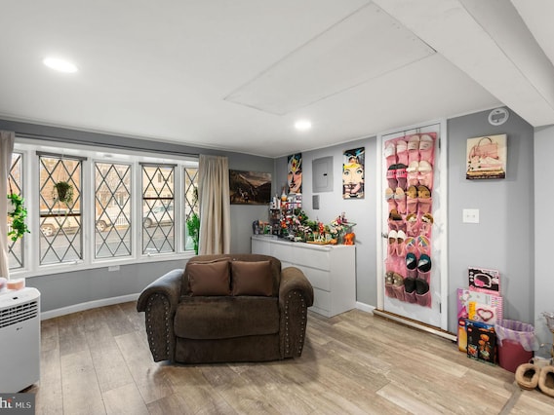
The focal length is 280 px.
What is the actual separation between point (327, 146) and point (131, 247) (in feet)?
10.6

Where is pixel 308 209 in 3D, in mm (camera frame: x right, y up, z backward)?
(510, -38, -4503)

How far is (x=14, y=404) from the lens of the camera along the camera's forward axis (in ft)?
6.09

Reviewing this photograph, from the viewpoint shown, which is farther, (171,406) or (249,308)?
(249,308)

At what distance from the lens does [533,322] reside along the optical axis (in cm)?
243

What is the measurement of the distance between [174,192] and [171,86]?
8.16 ft

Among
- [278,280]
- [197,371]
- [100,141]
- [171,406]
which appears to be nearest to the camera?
[171,406]

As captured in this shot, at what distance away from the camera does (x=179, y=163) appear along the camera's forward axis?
442 cm

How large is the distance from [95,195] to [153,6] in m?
3.28

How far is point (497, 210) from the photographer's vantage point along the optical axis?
2.60 metres

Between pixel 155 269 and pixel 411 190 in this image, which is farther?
pixel 155 269

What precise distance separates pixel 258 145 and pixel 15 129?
2825mm

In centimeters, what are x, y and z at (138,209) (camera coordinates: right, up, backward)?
(-203, -3, -414)

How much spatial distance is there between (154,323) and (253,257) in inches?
45.3

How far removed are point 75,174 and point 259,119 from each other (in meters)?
2.64

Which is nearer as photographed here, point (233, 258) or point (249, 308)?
point (249, 308)

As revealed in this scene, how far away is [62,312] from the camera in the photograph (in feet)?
11.4

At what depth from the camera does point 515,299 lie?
98.8 inches

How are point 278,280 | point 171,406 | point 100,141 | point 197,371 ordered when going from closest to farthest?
point 171,406 → point 197,371 → point 278,280 → point 100,141

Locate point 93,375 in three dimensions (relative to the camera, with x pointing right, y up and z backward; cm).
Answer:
(-148, -135, -228)

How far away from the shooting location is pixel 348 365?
2.41m

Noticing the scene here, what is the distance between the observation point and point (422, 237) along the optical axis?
311 cm

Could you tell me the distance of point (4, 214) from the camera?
2927 mm
